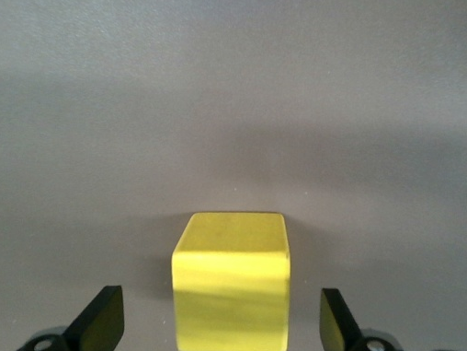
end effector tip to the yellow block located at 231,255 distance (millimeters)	29
